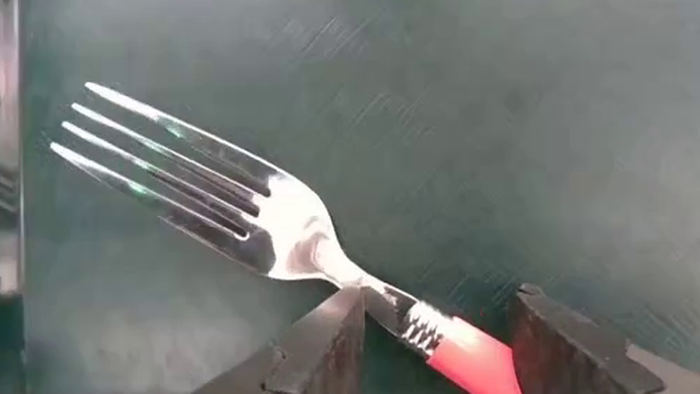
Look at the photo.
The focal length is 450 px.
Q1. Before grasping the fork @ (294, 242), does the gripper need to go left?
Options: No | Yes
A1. Yes

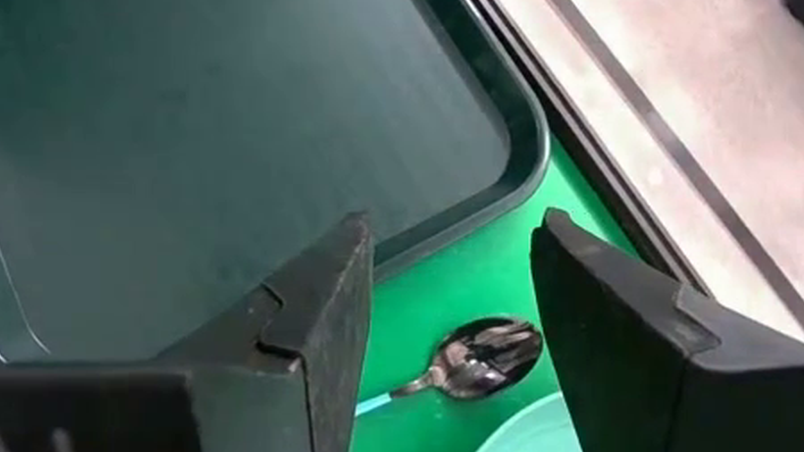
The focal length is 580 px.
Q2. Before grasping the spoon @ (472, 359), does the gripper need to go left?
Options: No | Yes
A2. No

